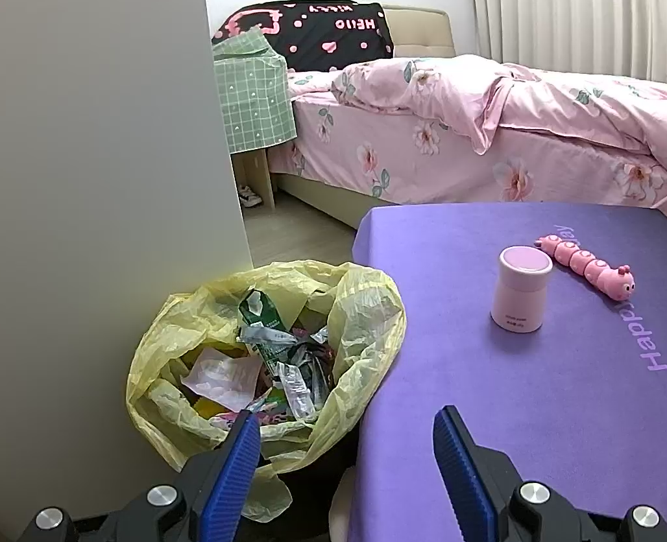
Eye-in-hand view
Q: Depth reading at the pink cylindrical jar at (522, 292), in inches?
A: 13
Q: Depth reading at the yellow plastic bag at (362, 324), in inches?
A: 14
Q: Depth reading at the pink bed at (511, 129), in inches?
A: 32
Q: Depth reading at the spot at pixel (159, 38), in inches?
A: 12
